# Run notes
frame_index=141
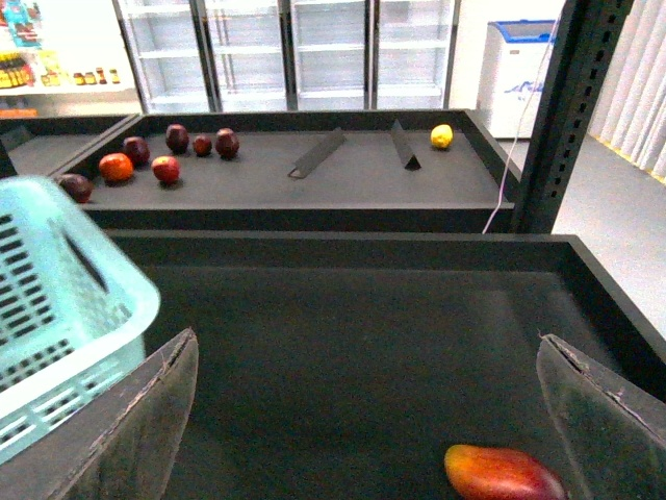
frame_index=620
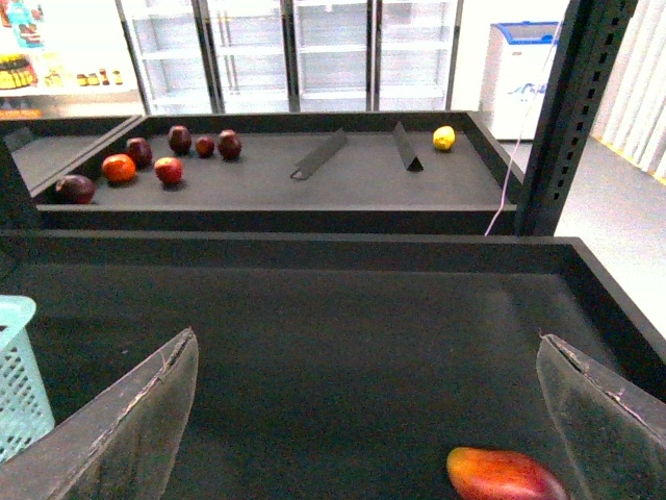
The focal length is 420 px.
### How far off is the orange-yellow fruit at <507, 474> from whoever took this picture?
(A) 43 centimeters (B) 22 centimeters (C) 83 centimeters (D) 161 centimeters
A

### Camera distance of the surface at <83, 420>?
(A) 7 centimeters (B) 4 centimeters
A

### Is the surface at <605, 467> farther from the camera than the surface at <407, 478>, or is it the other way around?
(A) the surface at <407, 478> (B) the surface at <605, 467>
A

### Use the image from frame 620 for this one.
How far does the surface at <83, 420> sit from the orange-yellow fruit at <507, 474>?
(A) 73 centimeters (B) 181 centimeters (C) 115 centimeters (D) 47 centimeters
D

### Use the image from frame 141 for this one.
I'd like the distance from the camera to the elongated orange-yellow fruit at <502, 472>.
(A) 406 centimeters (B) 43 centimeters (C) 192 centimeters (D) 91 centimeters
B

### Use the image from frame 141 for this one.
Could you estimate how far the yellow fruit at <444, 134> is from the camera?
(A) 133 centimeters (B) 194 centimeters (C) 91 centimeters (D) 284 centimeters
A

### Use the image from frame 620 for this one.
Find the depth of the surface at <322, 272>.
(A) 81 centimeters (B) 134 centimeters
A

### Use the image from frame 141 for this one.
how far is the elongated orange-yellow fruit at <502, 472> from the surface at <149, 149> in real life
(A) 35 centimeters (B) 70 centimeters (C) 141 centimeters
C

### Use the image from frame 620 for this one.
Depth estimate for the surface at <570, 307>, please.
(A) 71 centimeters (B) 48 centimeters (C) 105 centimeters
A

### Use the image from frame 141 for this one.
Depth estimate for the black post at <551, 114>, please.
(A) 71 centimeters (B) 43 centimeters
A

